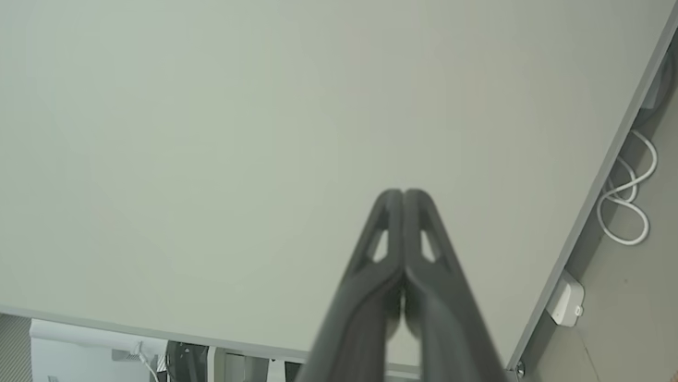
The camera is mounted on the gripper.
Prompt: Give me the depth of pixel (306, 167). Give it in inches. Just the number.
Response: 31.3

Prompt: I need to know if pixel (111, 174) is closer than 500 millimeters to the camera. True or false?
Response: False.

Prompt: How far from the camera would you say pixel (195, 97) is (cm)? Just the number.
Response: 74.9

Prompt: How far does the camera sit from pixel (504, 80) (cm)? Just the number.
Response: 68.4

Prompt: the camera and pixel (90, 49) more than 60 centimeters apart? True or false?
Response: True.

